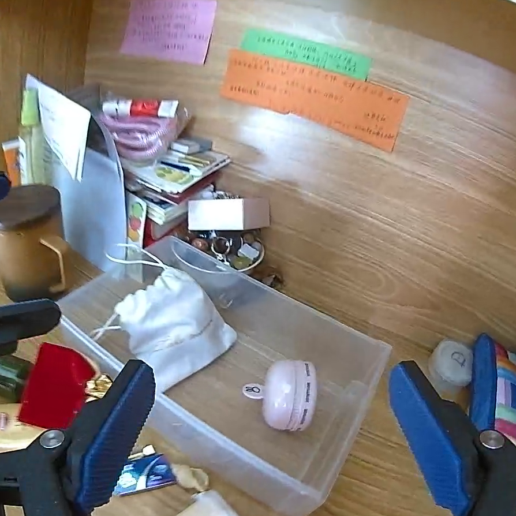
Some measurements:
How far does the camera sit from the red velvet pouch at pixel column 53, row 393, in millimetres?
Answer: ~232 millimetres
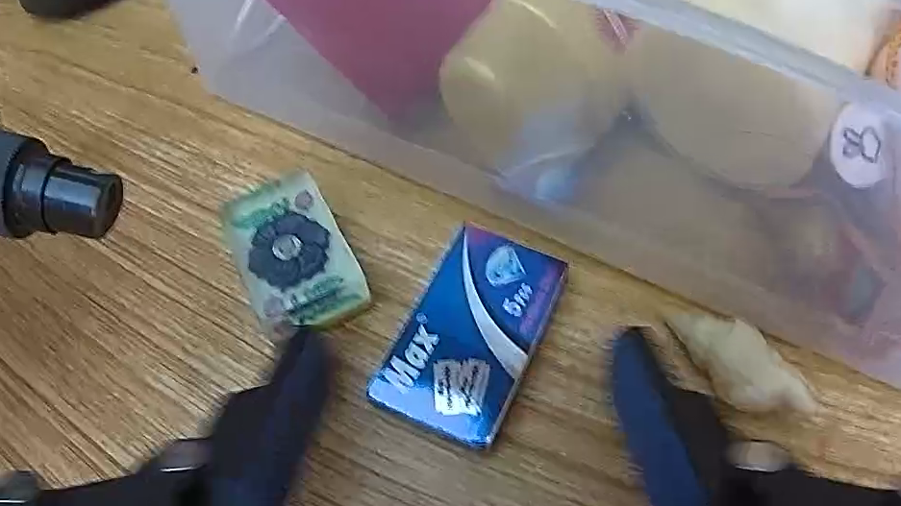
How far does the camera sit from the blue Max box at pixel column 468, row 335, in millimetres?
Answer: ~120 millimetres
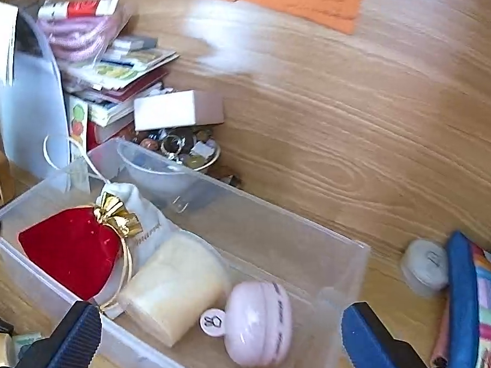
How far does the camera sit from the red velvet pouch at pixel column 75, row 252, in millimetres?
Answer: ~230 millimetres
